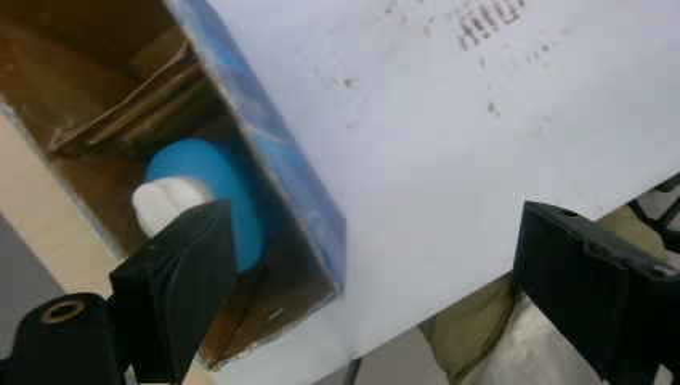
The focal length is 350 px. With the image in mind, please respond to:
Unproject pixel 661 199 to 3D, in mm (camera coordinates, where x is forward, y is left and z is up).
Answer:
(957, -889, -19)

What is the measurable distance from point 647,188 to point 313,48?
0.373 m

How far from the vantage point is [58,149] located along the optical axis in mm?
191

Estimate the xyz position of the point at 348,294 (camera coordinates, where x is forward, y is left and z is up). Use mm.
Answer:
(374, -9, -109)

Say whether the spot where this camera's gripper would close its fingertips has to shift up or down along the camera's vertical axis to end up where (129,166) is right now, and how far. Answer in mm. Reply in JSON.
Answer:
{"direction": "up", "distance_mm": 26}

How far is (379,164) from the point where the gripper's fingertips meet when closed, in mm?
243

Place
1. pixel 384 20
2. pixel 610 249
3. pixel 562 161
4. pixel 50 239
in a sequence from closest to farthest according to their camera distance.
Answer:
1. pixel 610 249
2. pixel 384 20
3. pixel 562 161
4. pixel 50 239

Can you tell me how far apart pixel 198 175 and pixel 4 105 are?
110 millimetres

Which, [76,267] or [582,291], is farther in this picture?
[76,267]

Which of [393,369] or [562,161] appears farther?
[393,369]

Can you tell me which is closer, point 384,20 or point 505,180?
point 384,20

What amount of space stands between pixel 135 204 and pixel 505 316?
1.655ft

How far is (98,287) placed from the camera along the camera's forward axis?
0.391 meters

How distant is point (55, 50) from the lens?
237 mm

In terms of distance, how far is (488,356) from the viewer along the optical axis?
477 mm

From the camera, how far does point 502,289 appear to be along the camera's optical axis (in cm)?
51.2

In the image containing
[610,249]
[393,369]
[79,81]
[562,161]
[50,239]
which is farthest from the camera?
[393,369]

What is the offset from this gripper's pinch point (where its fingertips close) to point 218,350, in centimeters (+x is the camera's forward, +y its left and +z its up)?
(10.6, 8.6, -9.2)

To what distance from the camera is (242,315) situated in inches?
10.45

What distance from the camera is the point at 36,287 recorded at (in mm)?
1099

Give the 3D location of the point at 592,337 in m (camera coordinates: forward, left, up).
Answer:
(0.071, -0.052, -0.030)

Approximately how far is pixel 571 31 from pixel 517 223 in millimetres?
195

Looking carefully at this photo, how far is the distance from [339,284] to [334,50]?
0.234 meters

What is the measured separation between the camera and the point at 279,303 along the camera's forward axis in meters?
0.247

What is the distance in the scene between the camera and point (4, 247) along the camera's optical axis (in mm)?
1077

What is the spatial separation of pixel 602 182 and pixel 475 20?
0.213 m

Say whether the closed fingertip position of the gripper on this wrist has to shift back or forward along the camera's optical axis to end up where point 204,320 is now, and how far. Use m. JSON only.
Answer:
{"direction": "back", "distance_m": 0.032}
